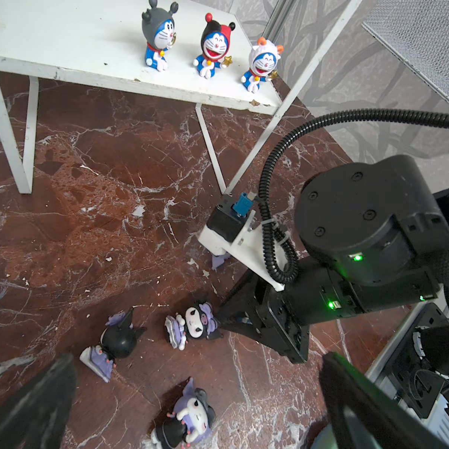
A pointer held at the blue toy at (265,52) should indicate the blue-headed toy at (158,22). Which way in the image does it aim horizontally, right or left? left
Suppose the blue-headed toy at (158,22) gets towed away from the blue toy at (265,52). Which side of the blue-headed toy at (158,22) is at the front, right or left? left
